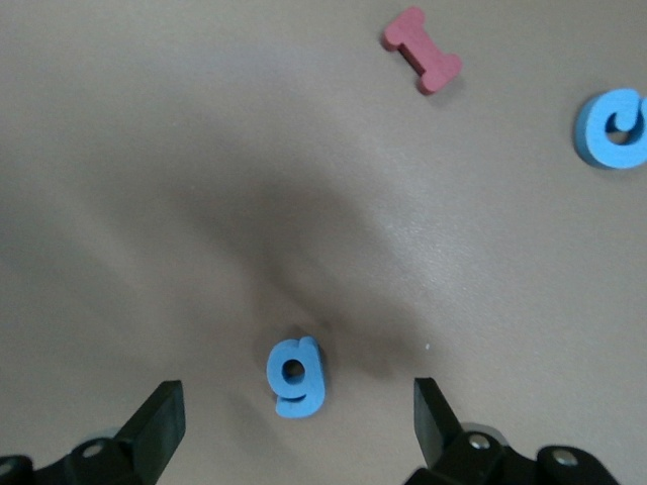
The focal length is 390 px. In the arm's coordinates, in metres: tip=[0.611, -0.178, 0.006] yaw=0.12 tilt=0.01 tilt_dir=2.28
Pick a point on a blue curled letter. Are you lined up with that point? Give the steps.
Blue curled letter: pixel (619, 110)
Going straight down, the gripper lands at: (300, 382)
Gap right in the image ~ 0.129 m
Gap up in the image ~ 0.111 m
Image right, in the arm's axes = (cos(yaw), sin(yaw)) = (cos(0.12), sin(0.12)) = (0.993, 0.120)
Image up, in the arm's axes = (-sin(yaw), cos(yaw)) = (-0.120, 0.993)
Move = gap right * image right + gap up * image up = 0.129 * (0.993, 0.120) + 0.111 * (-0.120, 0.993) = (0.115, 0.126) m
New position = tip + move = (0.611, -0.178) + (0.115, 0.126) = (0.726, -0.052) m
Distance to move = sqrt(0.115**2 + 0.126**2) = 0.171 m
Lined up (within 0.02 m)? 0.171 >= 0.02, so no
